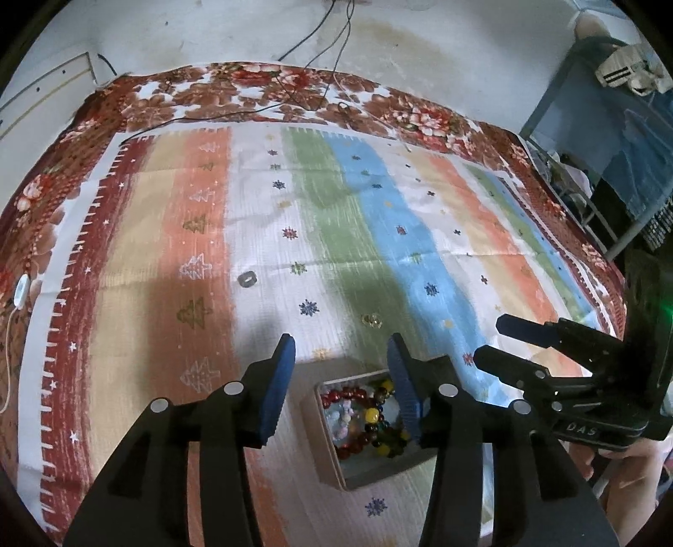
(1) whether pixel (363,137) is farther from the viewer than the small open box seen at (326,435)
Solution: yes
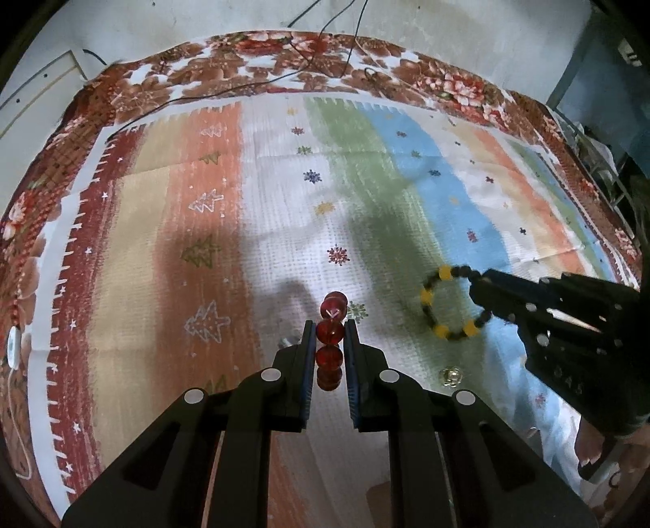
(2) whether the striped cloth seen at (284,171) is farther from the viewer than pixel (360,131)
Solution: no
